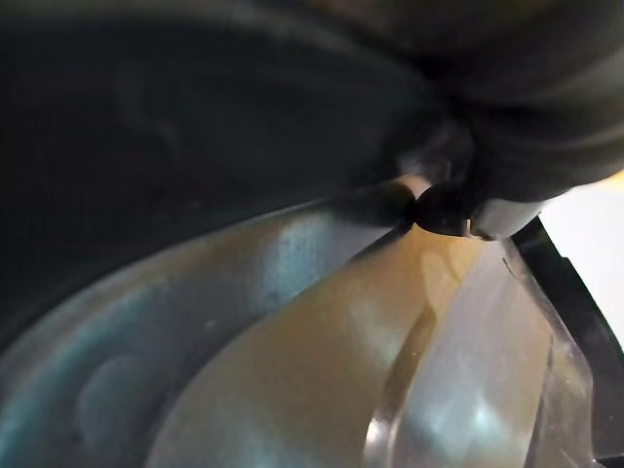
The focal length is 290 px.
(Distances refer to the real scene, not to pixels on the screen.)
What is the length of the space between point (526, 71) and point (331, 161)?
54mm

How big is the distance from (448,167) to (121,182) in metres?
0.098

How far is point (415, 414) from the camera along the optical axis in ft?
0.382

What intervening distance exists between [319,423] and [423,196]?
0.086m

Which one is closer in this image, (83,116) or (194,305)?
(83,116)

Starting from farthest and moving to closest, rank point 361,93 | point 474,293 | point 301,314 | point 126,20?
point 474,293, point 301,314, point 361,93, point 126,20

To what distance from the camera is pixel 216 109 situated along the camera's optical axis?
65 mm

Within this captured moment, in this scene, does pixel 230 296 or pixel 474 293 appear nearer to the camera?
pixel 230 296

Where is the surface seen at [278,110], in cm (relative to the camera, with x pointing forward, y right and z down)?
(7.3, -1.0, -3.3)

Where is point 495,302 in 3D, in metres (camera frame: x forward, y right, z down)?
(0.153, 0.092, 0.031)

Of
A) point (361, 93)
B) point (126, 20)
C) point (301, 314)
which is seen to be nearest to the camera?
point (126, 20)

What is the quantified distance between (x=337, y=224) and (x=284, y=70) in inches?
1.92

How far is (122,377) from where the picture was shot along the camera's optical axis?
69mm

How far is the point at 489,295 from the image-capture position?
0.489ft

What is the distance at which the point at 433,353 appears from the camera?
0.126 meters

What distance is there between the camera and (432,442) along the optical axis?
115 mm

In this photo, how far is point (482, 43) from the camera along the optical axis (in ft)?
0.137

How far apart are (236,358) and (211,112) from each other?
0.215 feet

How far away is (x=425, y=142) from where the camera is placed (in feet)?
0.309

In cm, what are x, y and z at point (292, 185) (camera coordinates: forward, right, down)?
(8.8, -0.8, -1.7)

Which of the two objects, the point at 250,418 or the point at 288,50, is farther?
the point at 250,418

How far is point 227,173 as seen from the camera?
3.00 inches

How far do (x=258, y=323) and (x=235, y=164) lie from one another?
0.048 m
